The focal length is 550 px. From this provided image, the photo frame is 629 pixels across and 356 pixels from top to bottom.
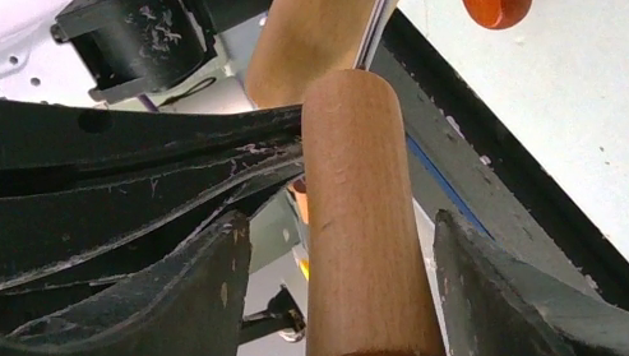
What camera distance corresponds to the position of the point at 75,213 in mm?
150

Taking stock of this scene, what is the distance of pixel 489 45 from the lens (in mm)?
227

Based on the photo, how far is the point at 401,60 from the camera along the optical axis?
312mm

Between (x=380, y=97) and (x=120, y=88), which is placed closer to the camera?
(x=380, y=97)

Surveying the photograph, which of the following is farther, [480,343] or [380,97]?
[380,97]

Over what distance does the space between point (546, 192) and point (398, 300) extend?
0.169m

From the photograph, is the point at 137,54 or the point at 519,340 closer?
the point at 519,340

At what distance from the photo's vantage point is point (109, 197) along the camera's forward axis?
0.156m

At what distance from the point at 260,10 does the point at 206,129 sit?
25.7 cm

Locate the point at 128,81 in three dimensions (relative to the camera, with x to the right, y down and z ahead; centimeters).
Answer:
(-12.6, -6.6, 37.7)

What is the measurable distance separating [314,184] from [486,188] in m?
0.185

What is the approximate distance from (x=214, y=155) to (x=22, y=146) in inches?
2.08

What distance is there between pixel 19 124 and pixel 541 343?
0.137 meters

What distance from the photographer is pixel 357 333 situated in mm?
111

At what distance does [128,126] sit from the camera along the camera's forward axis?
0.541 feet

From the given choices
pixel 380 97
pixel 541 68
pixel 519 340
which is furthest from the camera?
pixel 541 68

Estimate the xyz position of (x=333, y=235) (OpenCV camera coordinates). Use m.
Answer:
(0.004, 0.013, 0.125)

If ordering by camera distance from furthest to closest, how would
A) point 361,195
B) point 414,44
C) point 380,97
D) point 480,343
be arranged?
point 414,44 > point 380,97 > point 361,195 > point 480,343

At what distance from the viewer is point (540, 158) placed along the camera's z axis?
0.238m

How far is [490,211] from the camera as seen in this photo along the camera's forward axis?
0.307 meters

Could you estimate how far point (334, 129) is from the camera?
0.141 metres

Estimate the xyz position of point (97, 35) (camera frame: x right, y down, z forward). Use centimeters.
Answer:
(-14.0, -9.3, 35.8)

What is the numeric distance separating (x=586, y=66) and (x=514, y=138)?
76 millimetres
